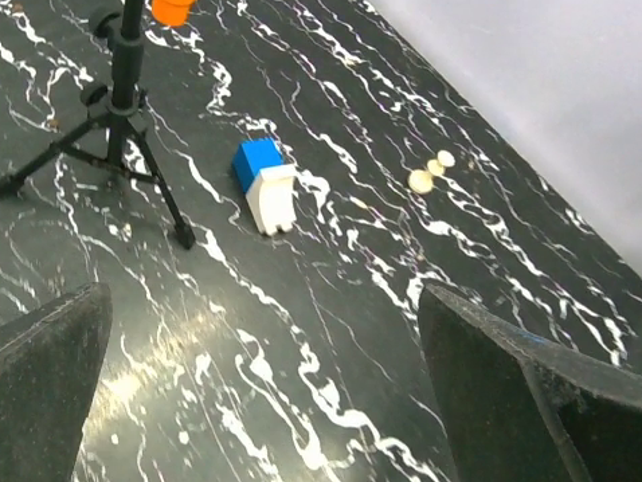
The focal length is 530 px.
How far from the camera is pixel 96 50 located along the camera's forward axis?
1.580ft

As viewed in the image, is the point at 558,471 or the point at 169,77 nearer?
the point at 558,471

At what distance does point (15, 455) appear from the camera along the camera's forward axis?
9.0cm

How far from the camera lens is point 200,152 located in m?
0.482

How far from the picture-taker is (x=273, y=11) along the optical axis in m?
0.595

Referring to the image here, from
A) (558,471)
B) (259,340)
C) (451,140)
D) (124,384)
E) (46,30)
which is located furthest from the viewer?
(451,140)

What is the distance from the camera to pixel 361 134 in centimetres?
56.9

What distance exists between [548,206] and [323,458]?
0.405 metres

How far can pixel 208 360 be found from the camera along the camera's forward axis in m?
0.408

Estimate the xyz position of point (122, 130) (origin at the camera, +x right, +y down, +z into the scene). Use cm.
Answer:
(-14.3, -8.0, 36.8)

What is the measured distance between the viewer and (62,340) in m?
0.111

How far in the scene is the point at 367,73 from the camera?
61.2 centimetres

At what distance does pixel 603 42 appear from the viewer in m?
0.553

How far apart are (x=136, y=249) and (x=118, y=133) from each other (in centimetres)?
9.8

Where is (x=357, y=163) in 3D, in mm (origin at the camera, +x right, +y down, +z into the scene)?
(37, -81, 550)

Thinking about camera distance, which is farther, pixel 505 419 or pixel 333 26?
pixel 333 26

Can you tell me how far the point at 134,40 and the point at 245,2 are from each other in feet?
1.049

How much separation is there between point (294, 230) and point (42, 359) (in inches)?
15.35

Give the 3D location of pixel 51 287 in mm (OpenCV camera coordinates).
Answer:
(-204, 36, 381)

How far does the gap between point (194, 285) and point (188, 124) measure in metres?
0.161

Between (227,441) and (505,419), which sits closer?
(505,419)

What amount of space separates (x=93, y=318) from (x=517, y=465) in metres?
0.101

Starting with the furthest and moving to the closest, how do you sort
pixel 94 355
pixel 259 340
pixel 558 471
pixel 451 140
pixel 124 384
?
pixel 451 140 → pixel 259 340 → pixel 124 384 → pixel 94 355 → pixel 558 471
